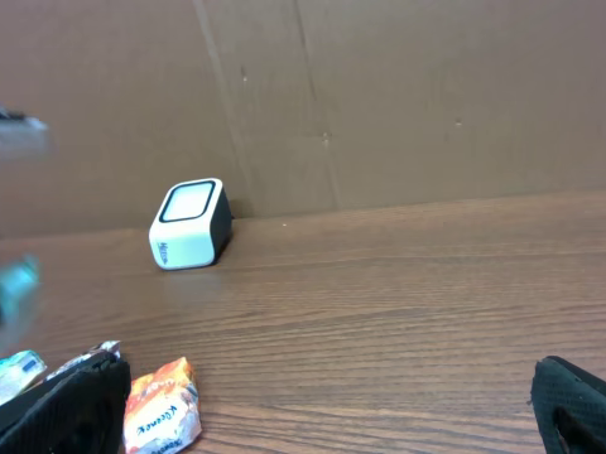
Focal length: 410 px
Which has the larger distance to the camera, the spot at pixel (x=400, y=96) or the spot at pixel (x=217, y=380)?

The spot at pixel (x=400, y=96)

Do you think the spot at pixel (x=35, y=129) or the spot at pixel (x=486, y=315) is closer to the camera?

The spot at pixel (x=35, y=129)

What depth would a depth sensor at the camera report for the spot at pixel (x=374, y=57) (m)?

0.539 meters

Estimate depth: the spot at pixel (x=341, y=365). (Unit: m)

0.350 meters

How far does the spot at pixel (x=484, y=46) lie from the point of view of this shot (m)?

0.493 meters

